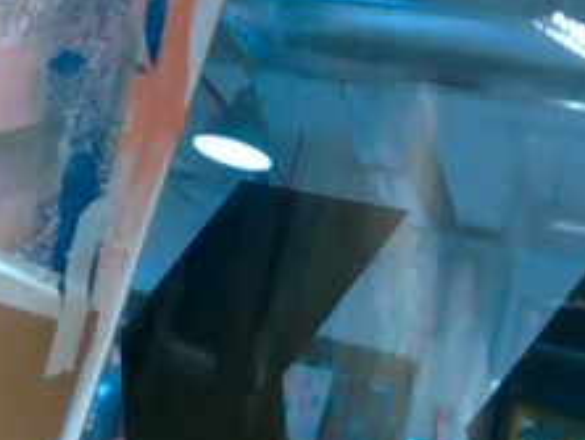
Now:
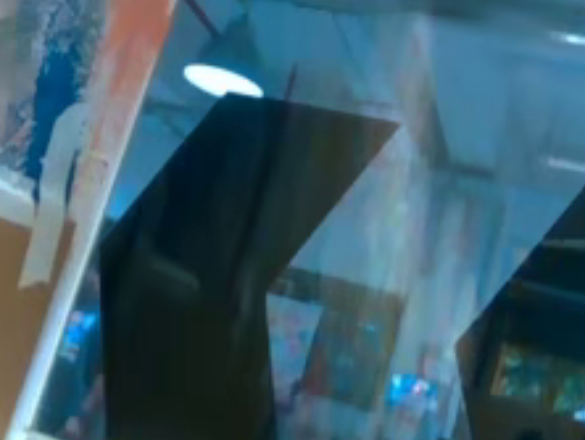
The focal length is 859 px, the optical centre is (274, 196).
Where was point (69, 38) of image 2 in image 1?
[93, 138]
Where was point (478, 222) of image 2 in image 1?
[487, 283]
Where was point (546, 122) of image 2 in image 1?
[556, 193]
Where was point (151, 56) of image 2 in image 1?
[169, 147]
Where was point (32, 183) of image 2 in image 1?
[58, 276]
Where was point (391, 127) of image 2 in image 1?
[400, 214]
